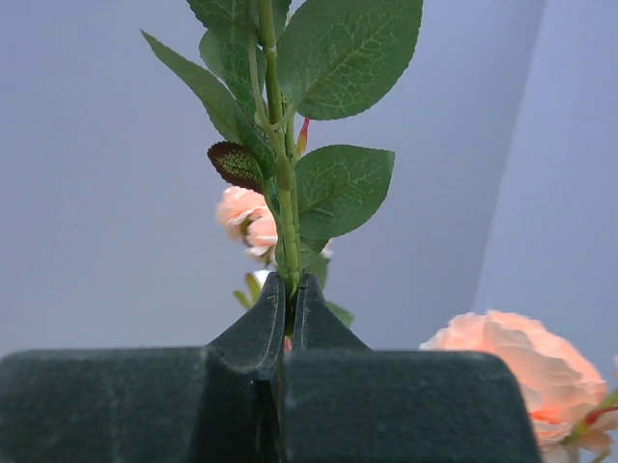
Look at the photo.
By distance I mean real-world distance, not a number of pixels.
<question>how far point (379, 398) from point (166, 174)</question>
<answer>approx. 546 mm</answer>
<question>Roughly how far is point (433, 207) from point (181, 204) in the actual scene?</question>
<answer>approx. 379 mm</answer>
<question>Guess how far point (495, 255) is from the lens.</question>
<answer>approx. 599 mm</answer>
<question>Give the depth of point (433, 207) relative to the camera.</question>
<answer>approx. 591 mm</answer>
